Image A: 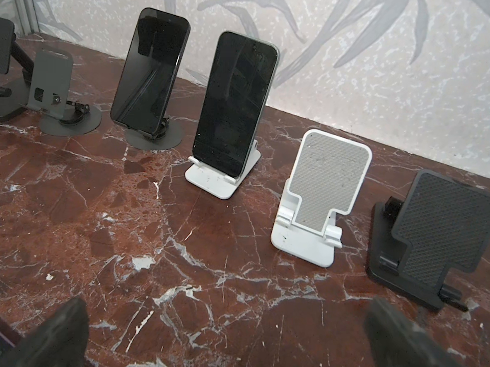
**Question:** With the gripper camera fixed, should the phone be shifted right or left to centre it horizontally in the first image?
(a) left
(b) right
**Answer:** b

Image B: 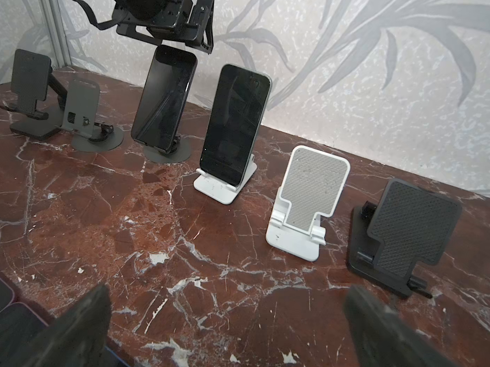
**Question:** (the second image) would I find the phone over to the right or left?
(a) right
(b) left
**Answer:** b

